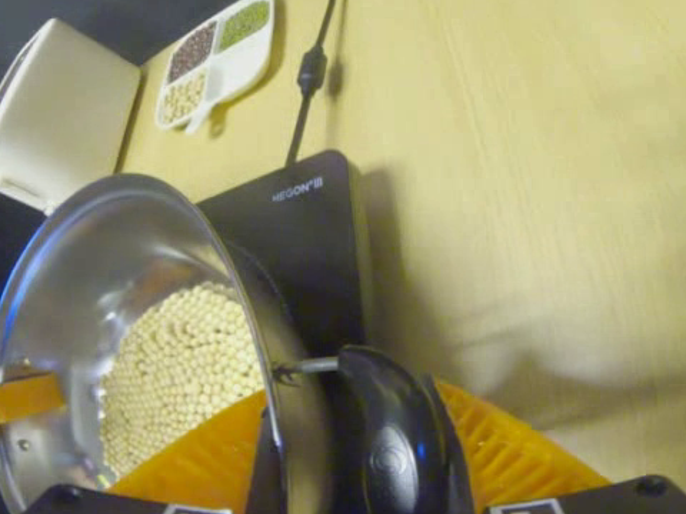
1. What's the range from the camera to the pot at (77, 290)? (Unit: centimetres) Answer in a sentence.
The camera is 28.0 centimetres from the pot at (77, 290).
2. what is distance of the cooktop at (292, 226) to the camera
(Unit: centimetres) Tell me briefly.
25.0 centimetres, roughly.
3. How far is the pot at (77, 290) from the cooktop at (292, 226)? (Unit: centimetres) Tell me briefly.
Around 16.4 centimetres.
